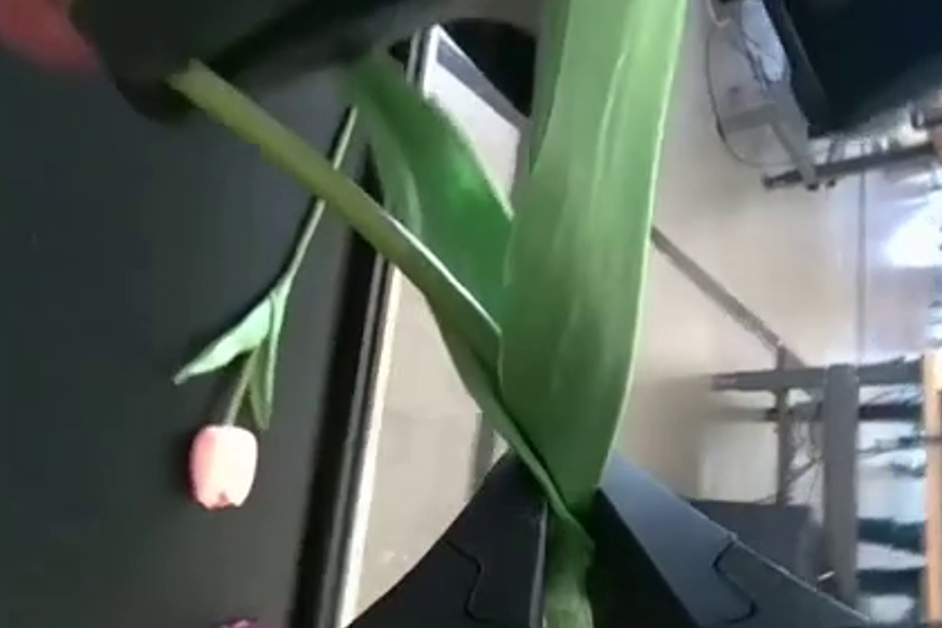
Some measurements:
The real-world width of the tulip at column 225, row 445 is close to 37 mm.
The picture puts the tulip at column 225, row 445 at a depth of 431 mm.
